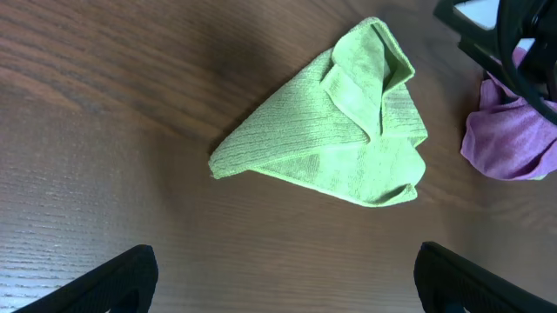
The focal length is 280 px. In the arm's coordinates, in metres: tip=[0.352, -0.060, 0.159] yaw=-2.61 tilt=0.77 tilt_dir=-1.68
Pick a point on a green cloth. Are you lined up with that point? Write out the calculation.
Green cloth: at (332, 136)
Where the gripper would land, going straight down: (179, 219)
Error right in the picture ≈ 0.152 m
Error up in the picture ≈ 0.087 m
Picture right, in the arm's axes = (cos(yaw), sin(yaw)) = (cos(-2.61), sin(-2.61)) = (-0.862, -0.507)
Picture up, in the arm's axes = (-sin(yaw), cos(yaw)) = (0.507, -0.862)
Move = error right · picture right + error up · picture up = 0.152 · (-0.862, -0.507) + 0.087 · (0.507, -0.862) = (-0.087, -0.152) m
Goal = tip + move = (0.352, -0.060) + (-0.087, -0.152) = (0.265, -0.212) m
Distance to move = √((-0.087)² + (-0.152)²) = 0.175 m
Lined up (within 0.02 m)? 0.175 ≥ 0.02, so no
